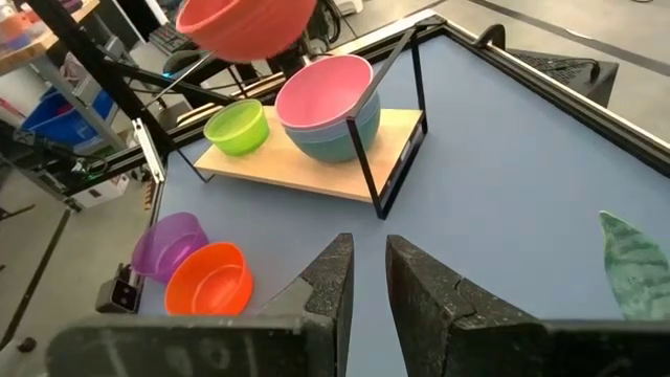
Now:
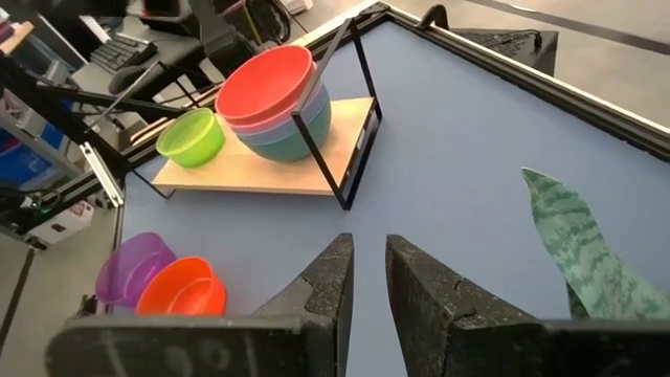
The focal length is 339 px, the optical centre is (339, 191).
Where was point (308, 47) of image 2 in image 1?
[362, 55]
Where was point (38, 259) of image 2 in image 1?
[72, 219]
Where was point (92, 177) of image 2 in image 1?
[139, 151]
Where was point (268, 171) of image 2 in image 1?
[309, 169]
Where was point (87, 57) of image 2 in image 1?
[145, 36]
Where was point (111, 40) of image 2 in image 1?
[169, 22]
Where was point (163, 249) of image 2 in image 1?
[199, 231]
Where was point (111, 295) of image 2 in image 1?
[144, 268]
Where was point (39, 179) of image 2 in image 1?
[85, 145]
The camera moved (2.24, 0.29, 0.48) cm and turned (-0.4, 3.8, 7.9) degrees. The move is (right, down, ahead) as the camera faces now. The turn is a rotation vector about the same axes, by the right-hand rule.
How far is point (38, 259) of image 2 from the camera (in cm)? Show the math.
Same point in image 1: (72, 219)
Lens distortion: small
With the camera's turn undone = (72, 219) rotated by (0.4, -3.8, -7.9) degrees = (41, 258)
Disparity in x = 41 - 38 = 3 px, too small to triangulate
Estimated depth ≈ 234.5 cm
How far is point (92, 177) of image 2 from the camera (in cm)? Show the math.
Same point in image 1: (139, 151)
Lens distortion: small
With the camera's turn undone = (139, 151) rotated by (0.4, -3.8, -7.9) degrees = (103, 178)
Disparity in x = 103 - 92 = 11 px
Pixels from centre = 103 - 339 = -236 px
Depth = (focal length × move right - pixels from centre × move ahead) / disparity = (339 × 2.24 - (-236) × 0.48) / 11 = (759.36 - (-113.28)) / 11 = 872.64 / 11 = 79.3 cm
